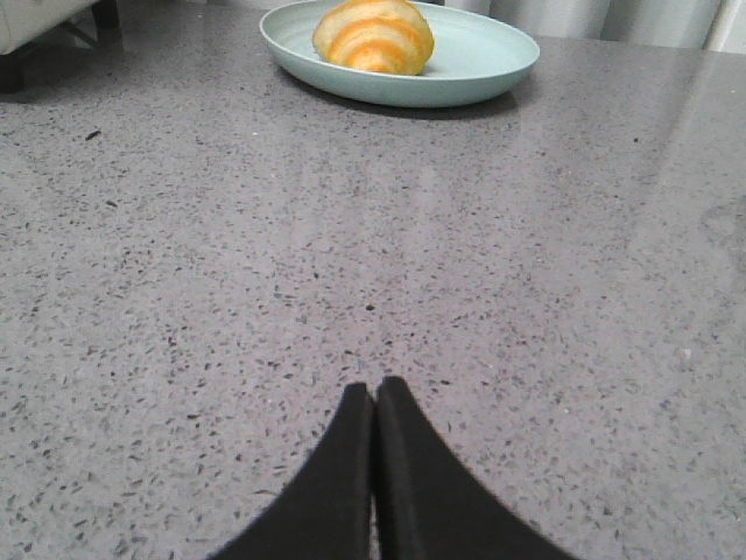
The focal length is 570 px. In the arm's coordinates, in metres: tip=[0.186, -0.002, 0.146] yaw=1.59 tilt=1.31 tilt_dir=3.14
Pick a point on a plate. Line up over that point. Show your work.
Plate: at (490, 58)
Spot straight below the gripper: (369, 546)
Offset right in the image ≈ 0.098 m
Offset up in the image ≈ 0.383 m
Image right, in the arm's axes = (cos(yaw), sin(yaw)) = (cos(1.59), sin(1.59)) = (-0.019, 1.000)
Image up, in the arm's axes = (-sin(yaw), cos(yaw)) = (-1.000, -0.019)
Move = offset right × image right + offset up × image up = 0.098 × (-0.019, 1.000) + 0.383 × (-1.000, -0.019) = (-0.385, 0.091) m
New position = tip + move = (0.186, -0.002) + (-0.385, 0.091) = (-0.199, 0.089) m
Length of the move = √((-0.385)² + 0.091²) = 0.396 m
Lined up already (within 0.02 m)? 0.396 ≥ 0.02, so no
